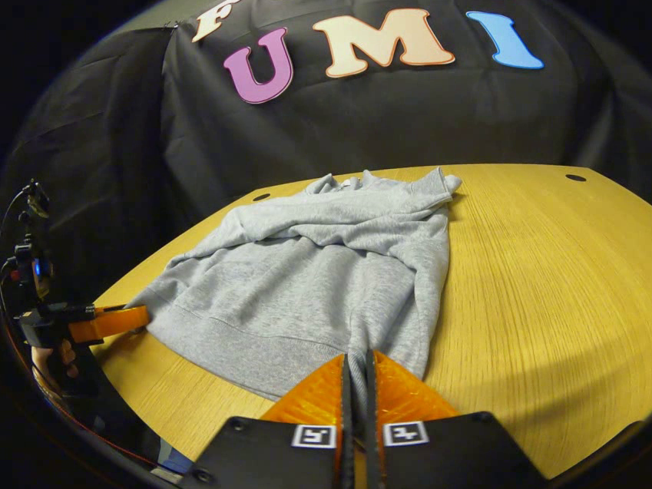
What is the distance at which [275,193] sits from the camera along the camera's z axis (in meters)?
0.758

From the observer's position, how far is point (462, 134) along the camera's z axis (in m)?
0.534

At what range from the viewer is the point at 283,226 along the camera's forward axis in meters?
0.351

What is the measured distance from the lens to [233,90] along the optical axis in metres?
0.688

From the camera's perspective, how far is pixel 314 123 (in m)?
0.681

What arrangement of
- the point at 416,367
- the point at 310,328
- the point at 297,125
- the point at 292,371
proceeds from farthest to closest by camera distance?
the point at 297,125, the point at 310,328, the point at 292,371, the point at 416,367

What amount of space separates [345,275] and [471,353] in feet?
0.481

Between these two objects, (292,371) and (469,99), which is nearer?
(292,371)

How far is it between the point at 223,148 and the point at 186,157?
199mm

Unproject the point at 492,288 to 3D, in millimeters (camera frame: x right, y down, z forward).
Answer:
(145, 43, 178)

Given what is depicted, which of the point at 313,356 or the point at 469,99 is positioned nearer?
the point at 313,356

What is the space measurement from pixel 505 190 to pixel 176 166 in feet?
3.867

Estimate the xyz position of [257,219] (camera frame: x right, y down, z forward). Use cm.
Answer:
(-11.2, -4.7, 39.0)

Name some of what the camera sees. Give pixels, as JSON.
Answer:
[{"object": "table", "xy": [571, 290]}]

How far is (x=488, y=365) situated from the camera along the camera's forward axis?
0.118 metres

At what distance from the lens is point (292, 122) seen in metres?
0.703

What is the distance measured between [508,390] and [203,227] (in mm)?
693

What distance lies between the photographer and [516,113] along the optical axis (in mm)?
420
